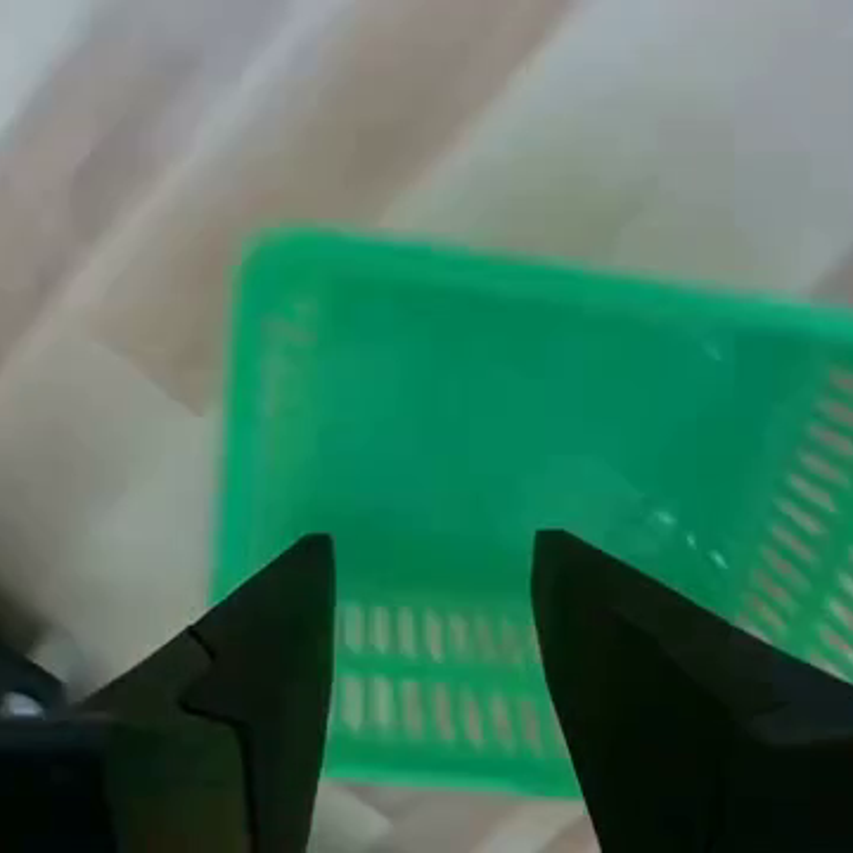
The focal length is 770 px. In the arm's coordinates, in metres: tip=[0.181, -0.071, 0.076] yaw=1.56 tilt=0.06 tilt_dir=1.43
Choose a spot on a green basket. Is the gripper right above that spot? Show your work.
Green basket: at (794, 451)
Where the gripper would land: (384, 388)
Gap right in the picture ≈ 0.101 m
Gap up in the picture ≈ -0.015 m
Picture right, in the arm's axes = (cos(yaw), sin(yaw)) = (cos(1.56), sin(1.56)) = (0.011, 1.000)
Picture up, in the arm's axes = (-sin(yaw), cos(yaw)) = (-1.000, 0.011)
Move = gap right · picture right + gap up · picture up = 0.101 · (0.011, 1.000) + (-0.015) · (-1.000, 0.011) = (0.016, 0.101) m
Goal = tip + move = (0.181, -0.071) + (0.016, 0.101) = (0.197, 0.030) m
Length of the move = √(0.016² + 0.101²) = 0.102 m
Lined up (within 0.02 m)? 0.102 ≥ 0.02, so no
